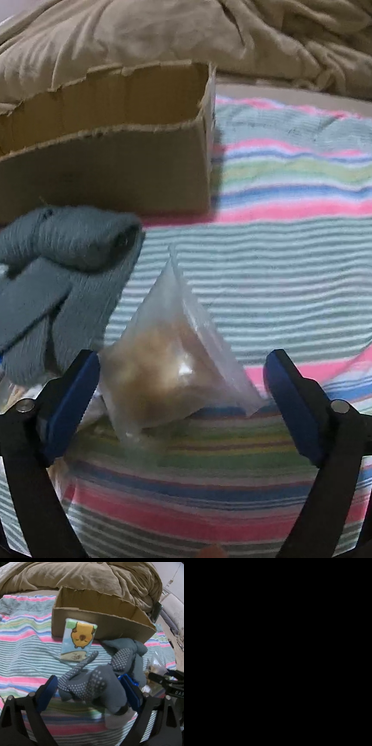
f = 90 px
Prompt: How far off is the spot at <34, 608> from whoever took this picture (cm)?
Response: About 19.8 cm from the camera.

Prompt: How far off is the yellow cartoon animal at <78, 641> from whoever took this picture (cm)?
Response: About 12.2 cm from the camera.

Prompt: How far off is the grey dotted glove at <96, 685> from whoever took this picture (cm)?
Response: About 8.1 cm from the camera.

